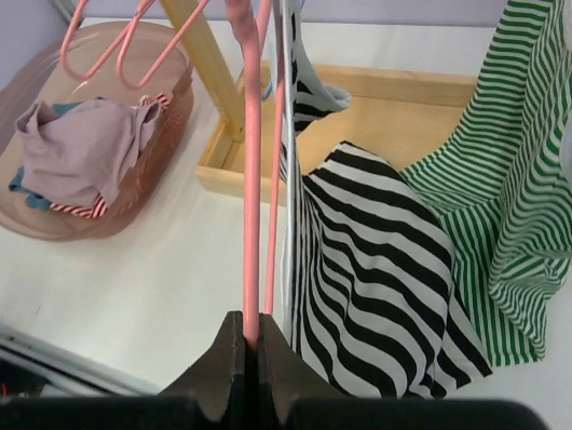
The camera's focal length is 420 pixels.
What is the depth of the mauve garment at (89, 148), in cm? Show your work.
Real size ≈ 16.8 cm
Endpoints: (89, 101), (89, 206)
Size in pixels = 206 - 101 = 105 px
Distance from the camera = focal length · real size / size in pixels = 420 · 16.8 / 105 = 67.2 cm
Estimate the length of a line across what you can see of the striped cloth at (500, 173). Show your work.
Real size ≈ 38.7 cm
Endpoints: (500, 22), (500, 364)
Size in pixels = 364 - 22 = 342 px
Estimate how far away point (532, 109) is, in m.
0.380
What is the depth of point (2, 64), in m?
0.877
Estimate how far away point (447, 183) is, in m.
0.586
